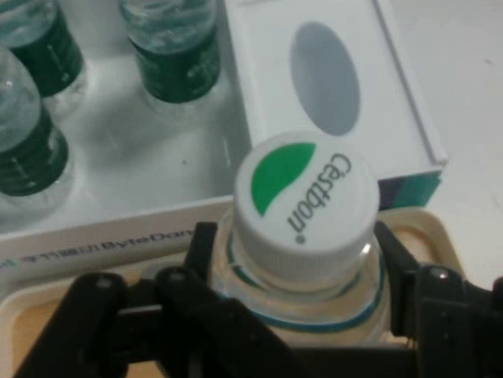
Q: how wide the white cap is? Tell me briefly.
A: I'd put it at 3.2 centimeters.
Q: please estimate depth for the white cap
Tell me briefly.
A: I'd estimate 13.6 centimeters.
